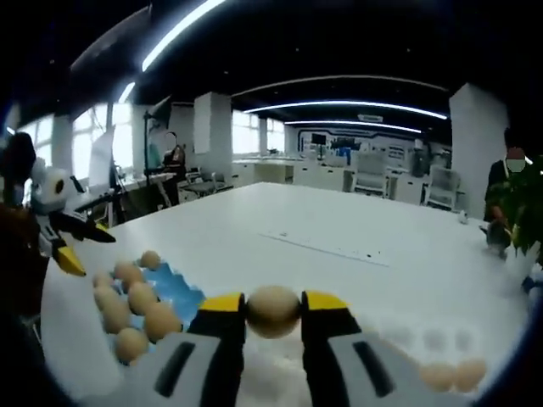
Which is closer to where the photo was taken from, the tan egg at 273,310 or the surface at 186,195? The tan egg at 273,310
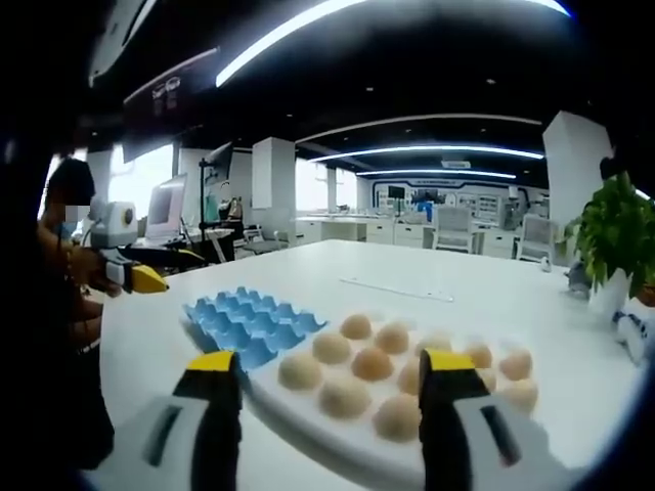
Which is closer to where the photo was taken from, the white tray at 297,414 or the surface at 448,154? The white tray at 297,414
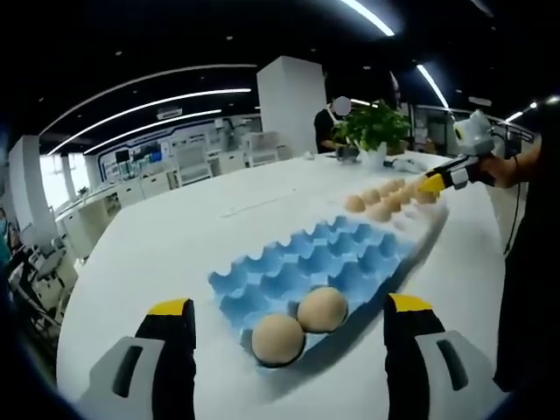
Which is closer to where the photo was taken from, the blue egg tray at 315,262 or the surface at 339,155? The blue egg tray at 315,262
